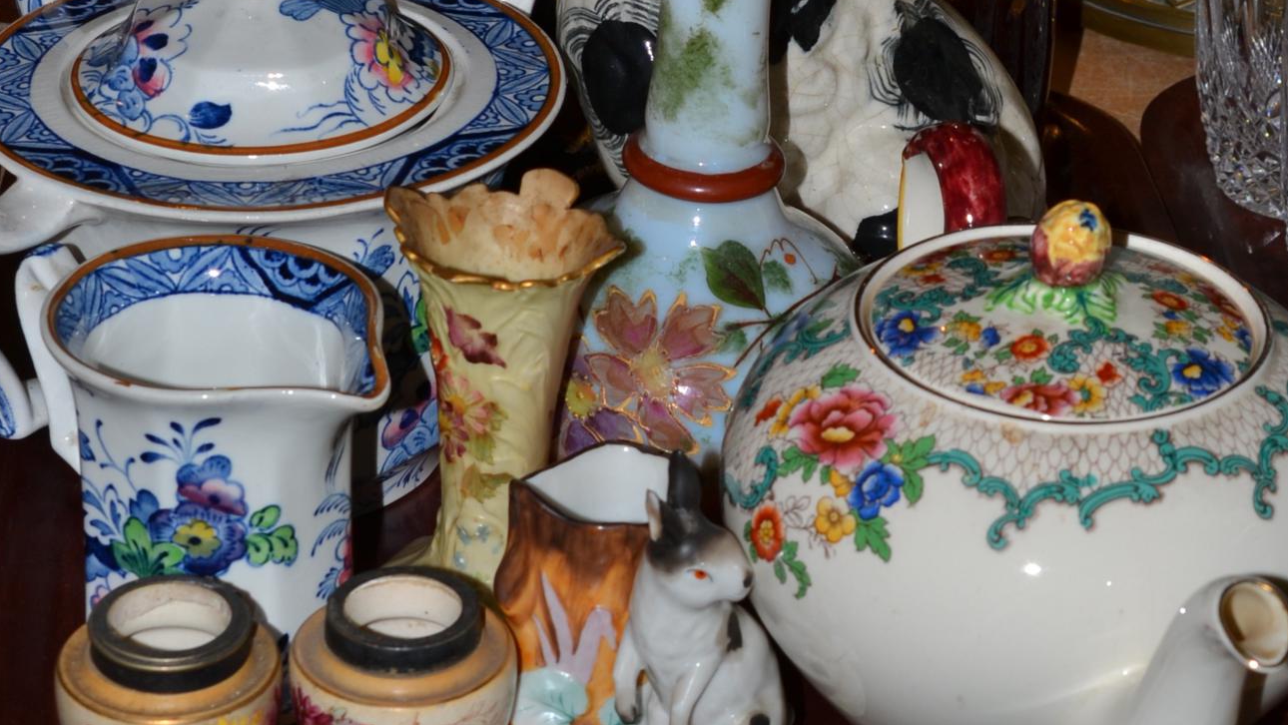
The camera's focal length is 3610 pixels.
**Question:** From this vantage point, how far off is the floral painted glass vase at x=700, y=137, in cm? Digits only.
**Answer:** 93.0

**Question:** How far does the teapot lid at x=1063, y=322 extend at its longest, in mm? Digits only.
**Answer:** 93

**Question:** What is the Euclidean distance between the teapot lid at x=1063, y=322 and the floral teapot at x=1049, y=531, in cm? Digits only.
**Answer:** 5.1

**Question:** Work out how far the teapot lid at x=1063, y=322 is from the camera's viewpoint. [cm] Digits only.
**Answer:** 83.7

